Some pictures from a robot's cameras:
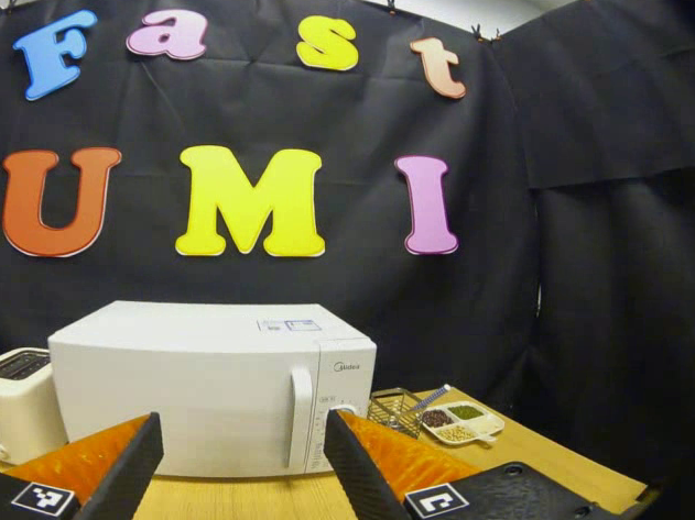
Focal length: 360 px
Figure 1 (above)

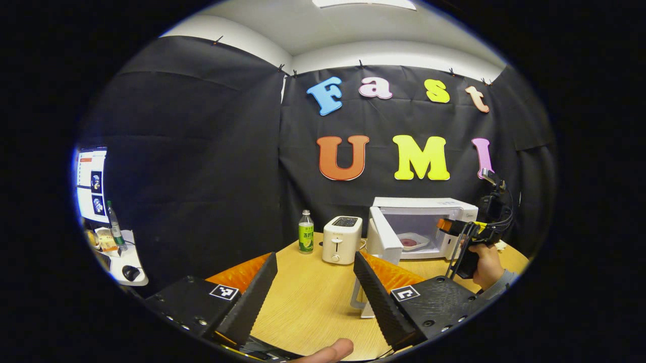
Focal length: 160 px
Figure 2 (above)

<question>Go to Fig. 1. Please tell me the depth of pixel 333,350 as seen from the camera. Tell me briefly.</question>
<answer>From the lens, pixel 333,350 is about 38.7 cm away.</answer>
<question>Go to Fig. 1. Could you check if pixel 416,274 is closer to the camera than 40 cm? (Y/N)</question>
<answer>N</answer>
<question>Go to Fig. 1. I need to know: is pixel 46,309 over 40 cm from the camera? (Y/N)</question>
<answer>Y</answer>
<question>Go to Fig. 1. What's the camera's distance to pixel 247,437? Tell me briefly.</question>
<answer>Looking through the camera, pixel 247,437 is about 36.0 cm away.</answer>
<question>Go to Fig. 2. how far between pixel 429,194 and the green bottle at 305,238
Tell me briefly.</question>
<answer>The distance of pixel 429,194 from the green bottle at 305,238 is about 68.0 cm.</answer>
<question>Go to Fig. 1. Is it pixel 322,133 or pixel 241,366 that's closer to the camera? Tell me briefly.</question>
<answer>For pixel 322,133 versus pixel 241,366, closer to the camera is pixel 241,366.</answer>
